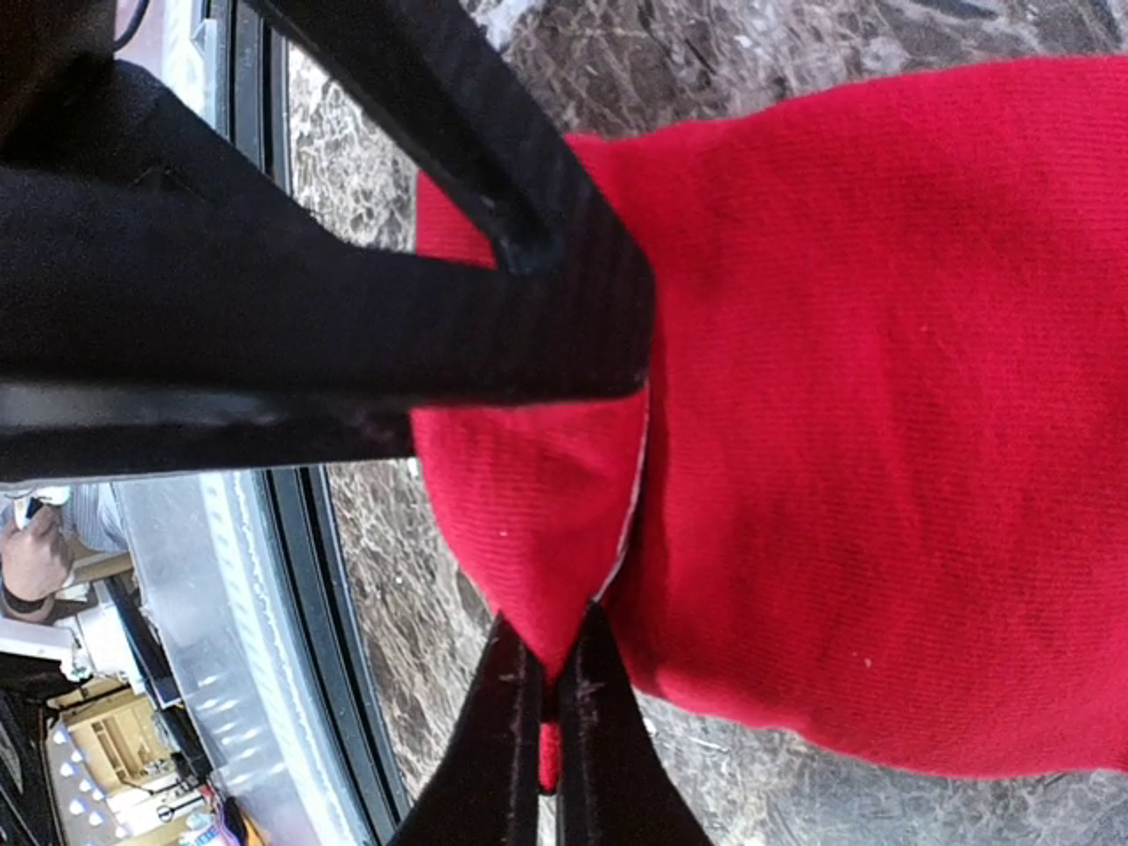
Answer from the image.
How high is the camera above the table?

Roughly 2.8 in

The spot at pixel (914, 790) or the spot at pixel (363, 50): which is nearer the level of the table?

The spot at pixel (914, 790)

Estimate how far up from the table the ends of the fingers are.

Roughly 0.7 in

